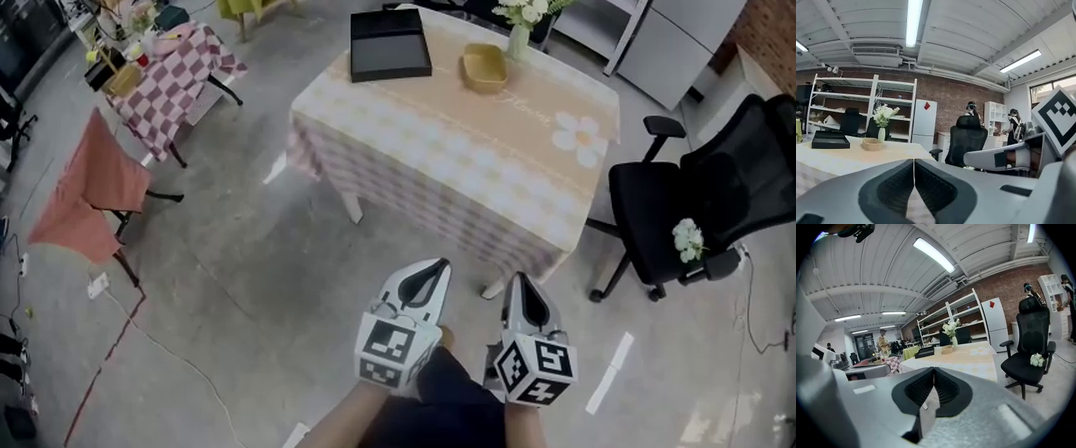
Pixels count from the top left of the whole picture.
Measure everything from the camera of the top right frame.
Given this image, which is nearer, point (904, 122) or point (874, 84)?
point (874, 84)

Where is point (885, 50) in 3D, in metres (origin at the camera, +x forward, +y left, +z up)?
(1.926, 1.165, 1.532)

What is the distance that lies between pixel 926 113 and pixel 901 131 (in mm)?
943

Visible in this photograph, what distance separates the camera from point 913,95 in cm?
216.0

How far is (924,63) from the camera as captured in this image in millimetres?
2955

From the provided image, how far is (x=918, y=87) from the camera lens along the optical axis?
2.873 meters

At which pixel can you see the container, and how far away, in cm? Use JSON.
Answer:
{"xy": [831, 139], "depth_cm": 40.7}

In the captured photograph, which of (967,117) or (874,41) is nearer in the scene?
(967,117)

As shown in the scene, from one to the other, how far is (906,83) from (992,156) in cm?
227.9

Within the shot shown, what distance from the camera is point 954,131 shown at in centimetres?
141.5

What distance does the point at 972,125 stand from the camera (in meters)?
1.307

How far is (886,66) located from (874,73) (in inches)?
16.80

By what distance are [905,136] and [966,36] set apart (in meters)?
2.628

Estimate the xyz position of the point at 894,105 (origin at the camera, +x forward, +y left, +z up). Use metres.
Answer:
(2.571, 1.189, 0.189)

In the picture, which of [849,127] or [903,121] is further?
[903,121]

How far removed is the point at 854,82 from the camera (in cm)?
191.2

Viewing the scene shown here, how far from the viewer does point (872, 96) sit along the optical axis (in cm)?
184.8

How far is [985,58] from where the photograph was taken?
255.8 centimetres
